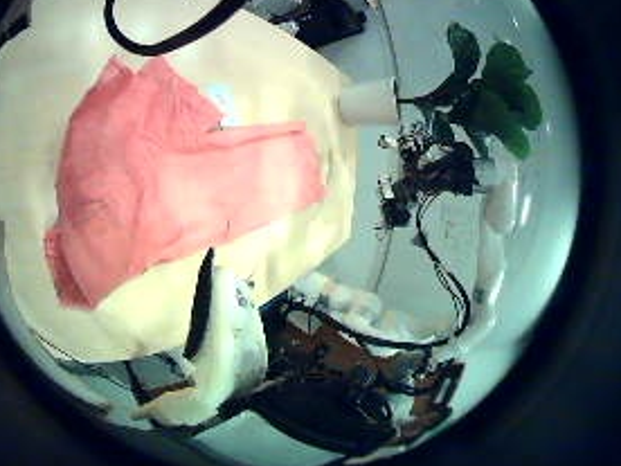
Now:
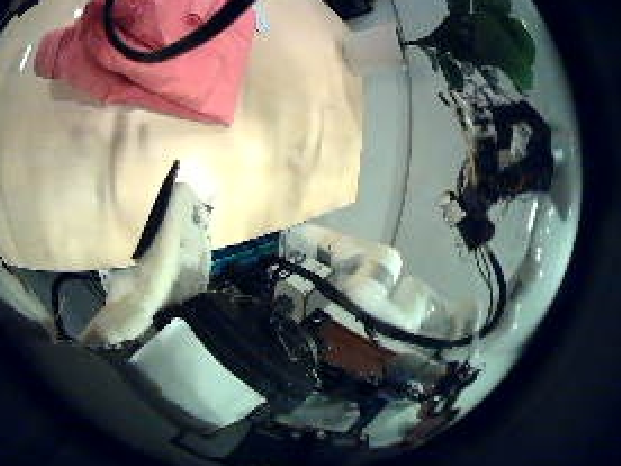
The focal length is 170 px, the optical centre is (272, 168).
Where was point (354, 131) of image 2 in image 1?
[349, 179]
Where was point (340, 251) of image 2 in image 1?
[336, 295]
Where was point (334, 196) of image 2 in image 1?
[332, 241]
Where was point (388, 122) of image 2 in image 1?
[379, 148]
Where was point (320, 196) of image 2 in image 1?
[321, 247]
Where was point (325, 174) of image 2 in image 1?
[324, 229]
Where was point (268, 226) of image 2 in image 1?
[283, 284]
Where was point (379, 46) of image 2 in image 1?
[376, 104]
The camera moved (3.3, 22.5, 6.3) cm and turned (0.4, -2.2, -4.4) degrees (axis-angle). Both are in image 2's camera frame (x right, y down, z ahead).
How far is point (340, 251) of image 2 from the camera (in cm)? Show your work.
Same point in image 1: (336, 295)
Lens distortion: too large to triangulate
Depth ≈ 36.6 cm
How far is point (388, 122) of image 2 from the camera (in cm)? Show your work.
Same point in image 1: (379, 148)
Lens distortion: too large to triangulate
Depth ≈ 93.7 cm
